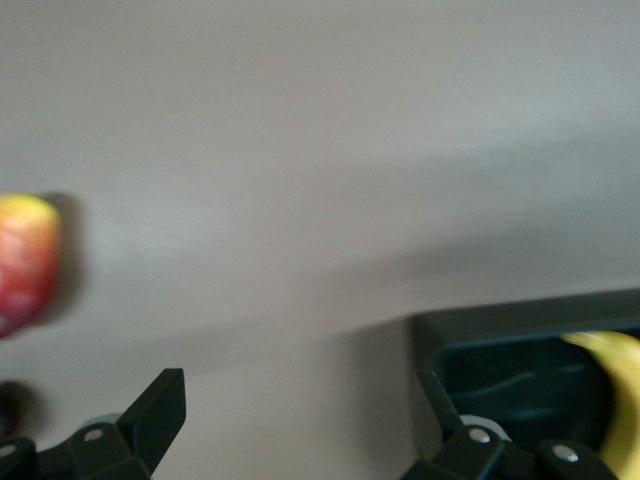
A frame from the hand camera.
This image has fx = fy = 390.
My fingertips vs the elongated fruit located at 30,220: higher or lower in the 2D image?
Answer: lower
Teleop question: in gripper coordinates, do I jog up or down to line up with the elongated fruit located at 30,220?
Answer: up
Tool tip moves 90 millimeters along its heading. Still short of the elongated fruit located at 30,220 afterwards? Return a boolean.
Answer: true
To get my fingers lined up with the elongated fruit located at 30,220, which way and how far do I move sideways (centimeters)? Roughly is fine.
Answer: 21 centimeters left
